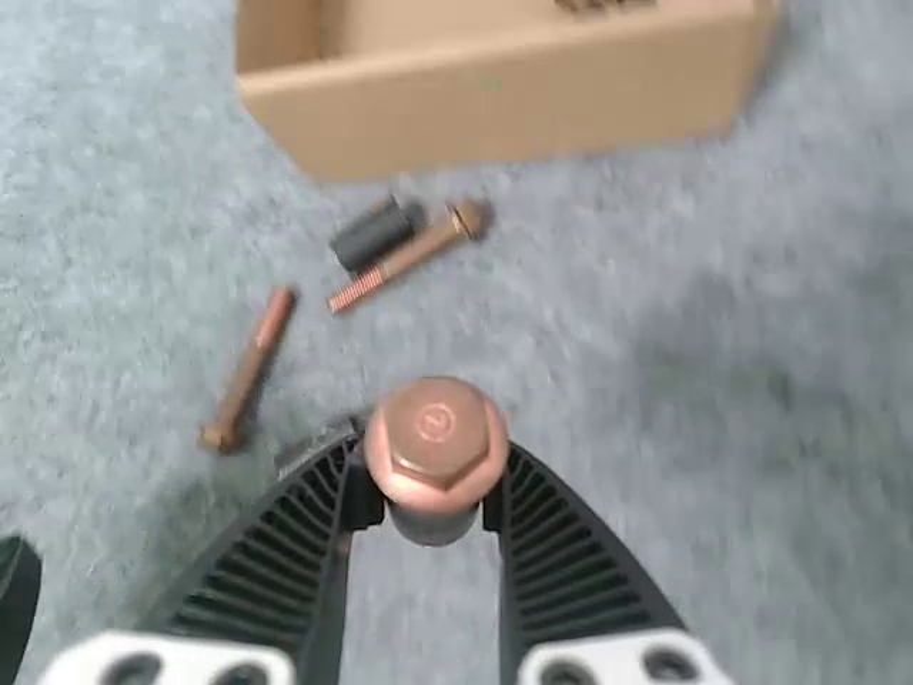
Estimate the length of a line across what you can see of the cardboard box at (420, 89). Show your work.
Physical size ≈ 19.0 cm
Edges: (238, 89), (751, 89)
Size in pixels = 751 − 238 = 513 px
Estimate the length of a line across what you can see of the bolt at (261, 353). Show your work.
Physical size ≈ 7.4 cm
Edges: (214, 448), (293, 290)
Size in pixels = √((293 − 214)² + (448 − 290)²) = 177 px
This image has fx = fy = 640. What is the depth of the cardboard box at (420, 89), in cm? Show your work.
Depth = focal length × physical size / size in pixels = 640 × 19.0 / 513 = 23.7 cm
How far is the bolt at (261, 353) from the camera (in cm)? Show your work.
Depth = focal length × physical size / size in pixels = 640 × 7.4 / 177 = 26.8 cm
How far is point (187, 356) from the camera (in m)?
0.292
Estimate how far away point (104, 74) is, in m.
0.359
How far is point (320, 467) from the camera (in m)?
0.115
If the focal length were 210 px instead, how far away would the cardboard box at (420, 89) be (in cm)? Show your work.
Depth = focal length × physical size / size in pixels = 210 × 19.0 / 513 = 7.8 cm
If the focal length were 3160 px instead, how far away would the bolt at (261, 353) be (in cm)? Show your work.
Depth = focal length × physical size / size in pixels = 3160 × 7.4 / 177 = 132.1 cm
